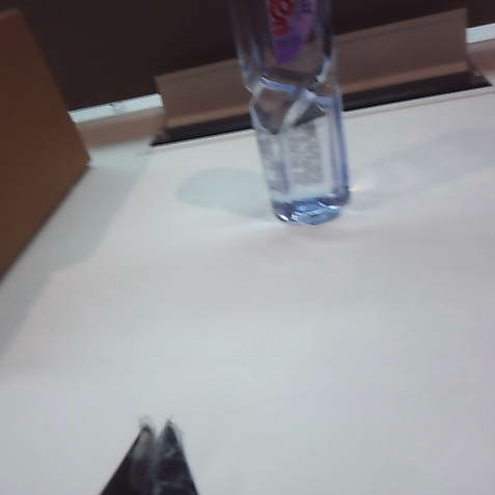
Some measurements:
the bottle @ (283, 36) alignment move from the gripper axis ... right: 5.1 centimetres / up: 4.1 centimetres
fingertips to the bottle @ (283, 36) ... 25.5 centimetres
